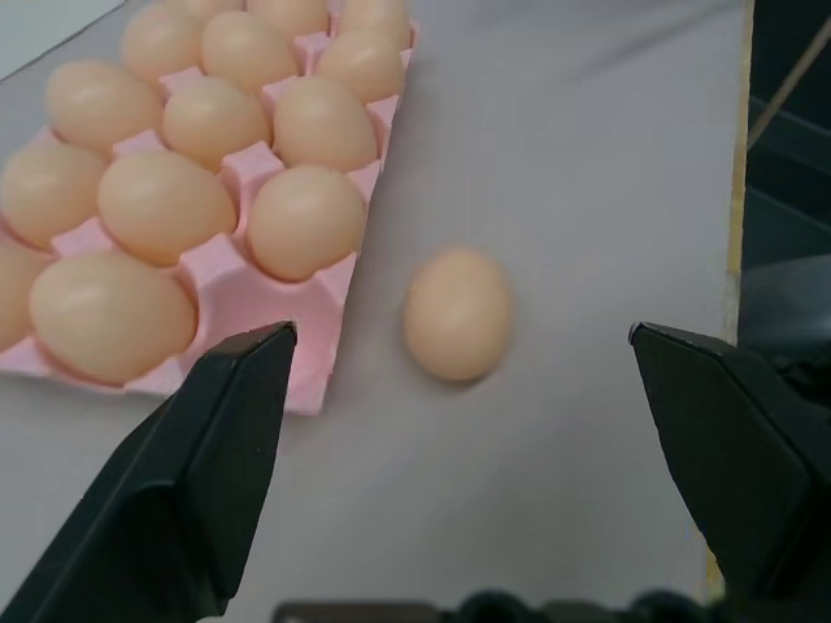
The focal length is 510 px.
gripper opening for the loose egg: 35 mm.
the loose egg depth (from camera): 157 mm.
